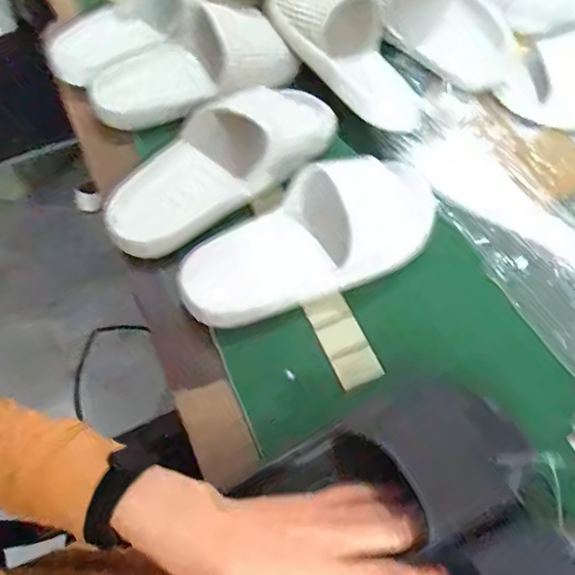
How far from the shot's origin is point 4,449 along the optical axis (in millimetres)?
300

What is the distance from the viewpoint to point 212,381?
0.40 m

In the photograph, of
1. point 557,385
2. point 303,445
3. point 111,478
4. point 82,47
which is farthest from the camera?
point 82,47

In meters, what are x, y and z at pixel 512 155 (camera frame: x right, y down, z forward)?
(0.250, -0.147, 0.525)

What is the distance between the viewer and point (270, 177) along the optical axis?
473 millimetres

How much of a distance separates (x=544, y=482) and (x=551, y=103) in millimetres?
428

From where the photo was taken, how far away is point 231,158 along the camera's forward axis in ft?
1.68

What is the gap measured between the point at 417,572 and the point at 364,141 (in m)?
0.41

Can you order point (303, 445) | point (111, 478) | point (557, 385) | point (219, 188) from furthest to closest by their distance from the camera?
point (219, 188), point (557, 385), point (303, 445), point (111, 478)

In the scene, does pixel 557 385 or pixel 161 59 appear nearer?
pixel 557 385

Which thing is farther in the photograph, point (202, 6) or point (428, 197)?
point (202, 6)

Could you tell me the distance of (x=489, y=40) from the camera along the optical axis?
0.56m

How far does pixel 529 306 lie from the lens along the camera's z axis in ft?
1.43

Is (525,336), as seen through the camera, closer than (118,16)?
Yes

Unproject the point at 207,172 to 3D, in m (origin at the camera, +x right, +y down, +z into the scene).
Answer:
(-0.081, -0.116, 0.478)

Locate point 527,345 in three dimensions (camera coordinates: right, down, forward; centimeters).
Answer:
(21.4, 5.2, 42.0)

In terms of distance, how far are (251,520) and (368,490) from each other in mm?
88

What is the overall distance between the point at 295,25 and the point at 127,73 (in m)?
0.20

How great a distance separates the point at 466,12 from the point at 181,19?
334 millimetres

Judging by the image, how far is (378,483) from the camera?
33.8cm

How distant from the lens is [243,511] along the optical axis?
0.31 m

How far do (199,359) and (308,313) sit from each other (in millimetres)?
104

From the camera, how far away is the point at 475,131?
0.54 meters
